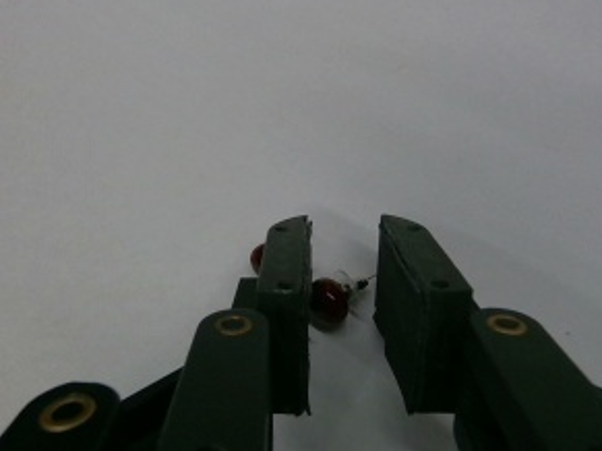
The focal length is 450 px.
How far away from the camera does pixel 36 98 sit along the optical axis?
152 millimetres

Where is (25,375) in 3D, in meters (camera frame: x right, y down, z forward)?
(-0.068, 0.037, 0.111)

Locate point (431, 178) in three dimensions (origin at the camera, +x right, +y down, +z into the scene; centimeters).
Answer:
(3.7, -1.3, 12.5)

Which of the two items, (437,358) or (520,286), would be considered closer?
(437,358)

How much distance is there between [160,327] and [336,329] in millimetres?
44

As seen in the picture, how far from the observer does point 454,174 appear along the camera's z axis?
12.6 centimetres

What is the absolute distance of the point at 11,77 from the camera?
15.8 centimetres

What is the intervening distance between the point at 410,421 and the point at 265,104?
0.10 m

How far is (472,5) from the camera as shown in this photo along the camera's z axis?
0.15m

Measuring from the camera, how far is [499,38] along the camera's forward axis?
147mm

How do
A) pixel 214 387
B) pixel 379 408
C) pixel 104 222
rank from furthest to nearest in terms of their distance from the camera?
pixel 104 222, pixel 379 408, pixel 214 387

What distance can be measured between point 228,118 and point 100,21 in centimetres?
7.2

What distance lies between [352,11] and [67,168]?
0.358 ft

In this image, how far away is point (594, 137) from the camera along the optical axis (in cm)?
12.7

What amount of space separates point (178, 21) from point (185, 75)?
27 millimetres

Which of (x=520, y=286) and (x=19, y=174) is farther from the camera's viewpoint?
(x=19, y=174)

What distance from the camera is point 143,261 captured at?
12.2cm

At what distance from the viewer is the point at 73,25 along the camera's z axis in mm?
167

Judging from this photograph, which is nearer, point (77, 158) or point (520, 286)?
point (520, 286)

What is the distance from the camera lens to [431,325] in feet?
0.23

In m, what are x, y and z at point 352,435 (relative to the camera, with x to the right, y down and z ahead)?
(0.011, 0.046, 0.099)

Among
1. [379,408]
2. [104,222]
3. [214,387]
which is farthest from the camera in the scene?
[104,222]

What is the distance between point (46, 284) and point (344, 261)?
80mm
